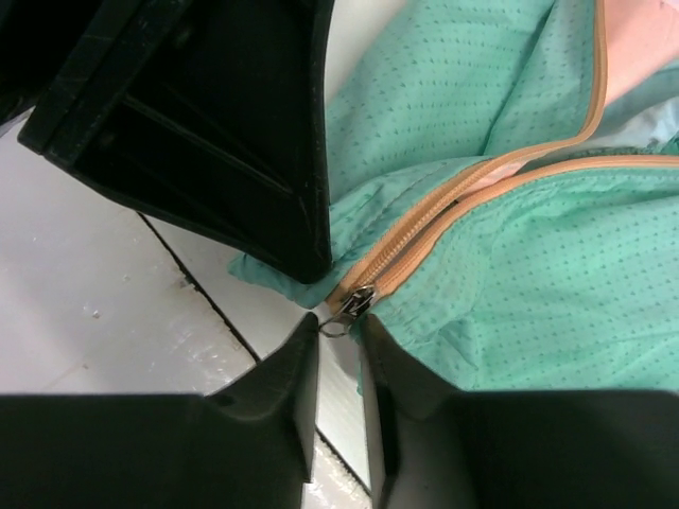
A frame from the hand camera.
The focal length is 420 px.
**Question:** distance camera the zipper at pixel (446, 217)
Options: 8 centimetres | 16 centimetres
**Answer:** 16 centimetres

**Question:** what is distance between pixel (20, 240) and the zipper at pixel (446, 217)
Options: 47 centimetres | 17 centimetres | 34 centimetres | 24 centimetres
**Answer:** 24 centimetres

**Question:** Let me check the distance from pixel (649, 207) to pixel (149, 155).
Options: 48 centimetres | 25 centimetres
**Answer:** 25 centimetres

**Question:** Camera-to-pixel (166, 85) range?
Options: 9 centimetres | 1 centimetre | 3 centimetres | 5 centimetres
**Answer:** 9 centimetres

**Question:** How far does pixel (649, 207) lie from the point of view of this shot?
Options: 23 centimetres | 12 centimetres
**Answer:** 23 centimetres

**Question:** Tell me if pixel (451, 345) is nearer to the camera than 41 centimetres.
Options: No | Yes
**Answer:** Yes

